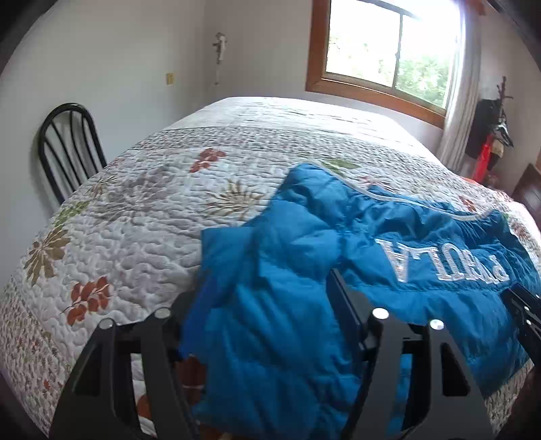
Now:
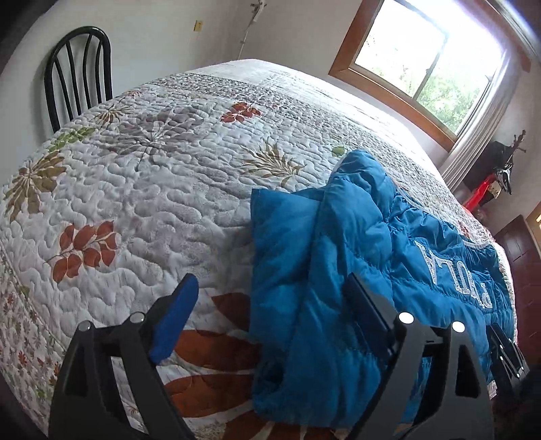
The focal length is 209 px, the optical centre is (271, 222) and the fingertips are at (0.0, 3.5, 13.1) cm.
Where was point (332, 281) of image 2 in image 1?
[243, 299]
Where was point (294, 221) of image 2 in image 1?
[227, 251]
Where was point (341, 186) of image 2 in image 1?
[267, 209]
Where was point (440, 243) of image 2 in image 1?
[420, 230]
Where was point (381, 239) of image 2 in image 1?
[310, 250]
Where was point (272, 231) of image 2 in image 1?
[207, 265]
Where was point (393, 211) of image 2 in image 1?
[350, 214]
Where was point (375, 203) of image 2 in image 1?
[312, 213]
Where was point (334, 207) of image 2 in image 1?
[258, 228]
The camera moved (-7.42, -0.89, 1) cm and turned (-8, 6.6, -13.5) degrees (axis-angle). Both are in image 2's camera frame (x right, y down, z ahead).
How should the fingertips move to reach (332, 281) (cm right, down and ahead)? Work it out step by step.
Match in image 1: (243, 299)
Lens distortion: small
With the camera's turn undone = (243, 299) rotated by (8, -6.6, 13.5) degrees = (206, 258)
Disparity in x = 206 - 332 = -126 px
Pixels from centre = 206 - 271 = -65 px
Depth = (focal length · move right - pixels from centre · move ahead) / disparity = (209 · (-7.42) - (-65) · 1) / (-126) = (-1550.78 - (-65)) / (-126) = -1485.78 / (-126) = 11.8 cm
Right of the camera ≈ 3.6 cm
Down from the camera ≈ 3.5 cm
Offset = (right, down, depth) - fingertips = (3.6, 3.5, 11.8) - (0.0, 3.5, 13.1) = (3.6, 0.0, -1.3) cm
Between the fingers? maybe
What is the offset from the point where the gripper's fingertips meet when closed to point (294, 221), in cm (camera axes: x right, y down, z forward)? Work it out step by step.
Match in image 1: (227, 251)
Lens distortion: small
With the camera's turn undone = (227, 251) rotated by (8, -6.6, 13.5) degrees = (199, 208)
Disparity in x = 199 - 294 = -95 px
Pixels from centre = 199 - 271 = -72 px
Depth = (focal length · move right - pixels from centre · move ahead) / disparity = (209 · (-7.42) - (-72) · 1) / (-95) = (-1550.78 - (-72)) / (-95) = -1478.78 / (-95) = 15.6 cm
Right of the camera = (x - centre x) · depth / focal length = (294 - 271) · 15.6 / 209 = 1.7 cm
Down from the camera = (y - centre y) · depth / focal length = (221 - 222) · 15.6 / 209 = -0.1 cm
Offset = (right, down, depth) - fingertips = (1.7, -0.1, 15.6) - (0.0, 3.5, 13.1) = (1.7, -3.6, 2.5) cm
Between the fingers? no
